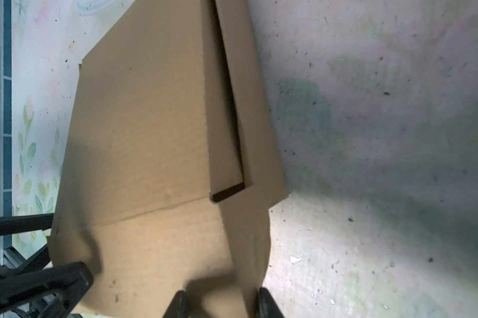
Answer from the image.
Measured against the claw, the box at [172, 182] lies left.
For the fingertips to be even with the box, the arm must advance 2.3 cm.
